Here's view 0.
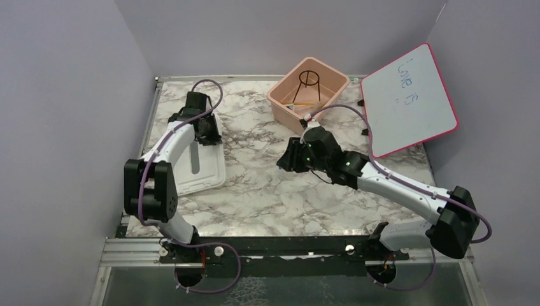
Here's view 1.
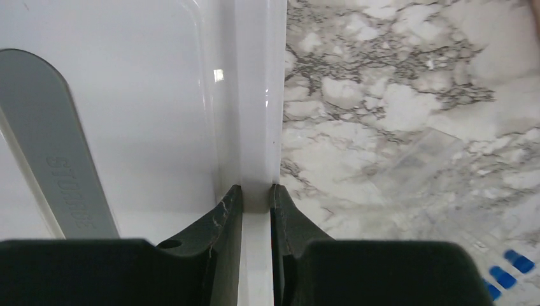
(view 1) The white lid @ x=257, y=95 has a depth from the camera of 13.8 cm.
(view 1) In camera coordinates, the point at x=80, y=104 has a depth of 16.9 cm.
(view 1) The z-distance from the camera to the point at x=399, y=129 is 25.2 cm.
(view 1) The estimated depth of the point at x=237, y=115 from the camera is 14.5 cm.
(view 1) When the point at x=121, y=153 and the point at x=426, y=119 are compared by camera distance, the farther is the point at x=426, y=119.
